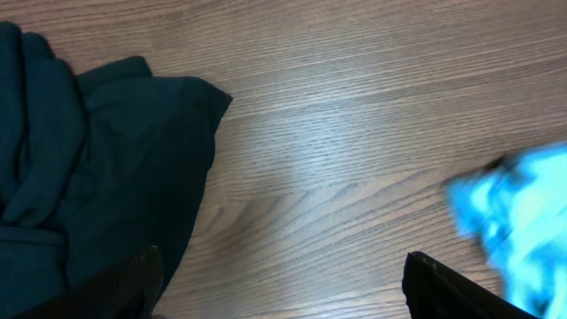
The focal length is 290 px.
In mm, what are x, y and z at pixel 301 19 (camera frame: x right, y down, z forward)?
(19, -151, 308)

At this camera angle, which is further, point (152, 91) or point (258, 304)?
point (258, 304)

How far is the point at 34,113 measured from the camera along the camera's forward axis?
0.273m

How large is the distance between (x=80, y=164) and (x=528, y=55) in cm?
49.6

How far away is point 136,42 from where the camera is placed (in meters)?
0.297

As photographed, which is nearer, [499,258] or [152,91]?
[152,91]

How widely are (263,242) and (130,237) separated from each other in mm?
134

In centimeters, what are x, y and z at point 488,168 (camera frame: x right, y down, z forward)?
(23.2, 1.0, 32.3)

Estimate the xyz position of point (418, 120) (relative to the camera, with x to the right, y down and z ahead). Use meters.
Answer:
(0.149, -0.044, 0.317)

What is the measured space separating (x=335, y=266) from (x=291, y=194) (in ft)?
0.305

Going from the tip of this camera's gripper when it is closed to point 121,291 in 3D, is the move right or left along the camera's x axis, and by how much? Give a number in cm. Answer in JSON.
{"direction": "left", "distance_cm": 4.0}

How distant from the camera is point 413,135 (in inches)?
12.49

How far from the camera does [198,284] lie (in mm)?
305

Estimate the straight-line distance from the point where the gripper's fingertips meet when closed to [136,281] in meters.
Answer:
0.043

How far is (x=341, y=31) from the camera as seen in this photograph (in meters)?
0.311

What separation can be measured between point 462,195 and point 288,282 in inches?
8.49

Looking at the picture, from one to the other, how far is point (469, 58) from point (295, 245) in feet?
0.932

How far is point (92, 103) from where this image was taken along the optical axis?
0.936 feet

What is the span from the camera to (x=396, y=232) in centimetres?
31.8

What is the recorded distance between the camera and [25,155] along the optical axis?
0.904 feet

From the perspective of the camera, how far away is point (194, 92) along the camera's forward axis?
0.290 metres

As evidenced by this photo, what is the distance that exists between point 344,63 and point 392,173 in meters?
0.131

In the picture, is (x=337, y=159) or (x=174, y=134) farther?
(x=337, y=159)

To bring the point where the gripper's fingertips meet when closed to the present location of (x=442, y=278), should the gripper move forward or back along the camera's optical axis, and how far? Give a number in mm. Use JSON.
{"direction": "back", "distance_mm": 22}

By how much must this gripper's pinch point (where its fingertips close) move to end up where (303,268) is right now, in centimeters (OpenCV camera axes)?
(2.2, 8.5, 21.7)
